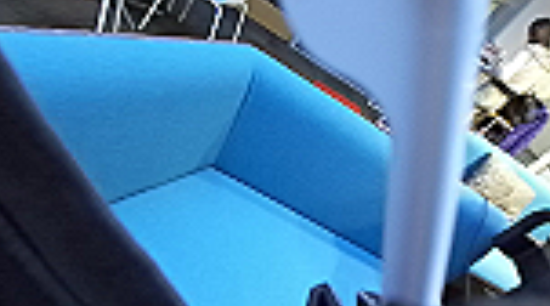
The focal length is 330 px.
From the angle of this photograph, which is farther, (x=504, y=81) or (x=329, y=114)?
(x=504, y=81)

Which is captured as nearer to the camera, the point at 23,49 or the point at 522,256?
the point at 23,49

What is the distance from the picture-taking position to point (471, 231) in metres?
0.98

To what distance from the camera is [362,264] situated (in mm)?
976

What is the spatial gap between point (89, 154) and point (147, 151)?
13.0 centimetres

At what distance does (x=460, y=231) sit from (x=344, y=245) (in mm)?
361

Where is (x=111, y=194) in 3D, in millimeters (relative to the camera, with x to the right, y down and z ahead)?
(-346, 89, 693)

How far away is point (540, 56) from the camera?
2.98 m

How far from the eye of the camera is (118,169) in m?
0.66

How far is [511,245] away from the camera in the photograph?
3.013 ft

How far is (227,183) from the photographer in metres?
0.94

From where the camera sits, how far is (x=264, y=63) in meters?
0.85

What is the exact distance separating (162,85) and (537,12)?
15.034 feet

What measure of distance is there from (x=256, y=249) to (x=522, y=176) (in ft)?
5.84

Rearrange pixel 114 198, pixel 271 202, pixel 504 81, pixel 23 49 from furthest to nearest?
1. pixel 504 81
2. pixel 271 202
3. pixel 114 198
4. pixel 23 49

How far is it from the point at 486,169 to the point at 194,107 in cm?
171.1

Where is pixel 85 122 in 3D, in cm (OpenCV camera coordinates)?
(-30.8, -5.0, 53.8)

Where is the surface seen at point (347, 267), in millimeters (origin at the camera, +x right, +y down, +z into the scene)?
(209, 330, 928)

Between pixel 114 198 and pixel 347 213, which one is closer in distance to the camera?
pixel 114 198

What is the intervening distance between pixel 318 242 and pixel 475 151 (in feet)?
4.44

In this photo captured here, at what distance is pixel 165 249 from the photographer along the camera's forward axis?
0.69m

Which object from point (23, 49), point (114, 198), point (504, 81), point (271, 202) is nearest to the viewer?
point (23, 49)

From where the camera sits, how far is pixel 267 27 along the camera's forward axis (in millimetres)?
3990
